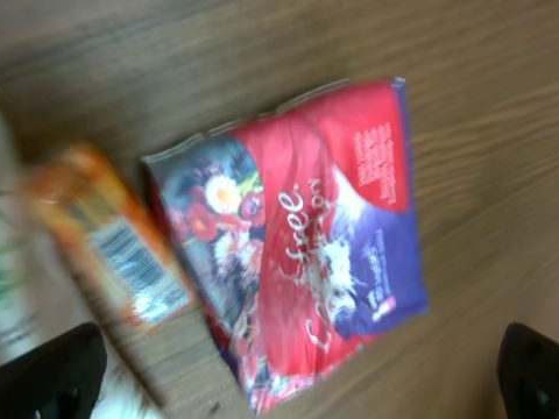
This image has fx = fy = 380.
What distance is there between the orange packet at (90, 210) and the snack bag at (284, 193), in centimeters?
about 6.8 cm
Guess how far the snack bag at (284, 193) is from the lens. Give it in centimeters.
about 14.9 cm
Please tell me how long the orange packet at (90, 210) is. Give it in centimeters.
about 6.8 cm
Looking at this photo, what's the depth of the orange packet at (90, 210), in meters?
about 0.122 m
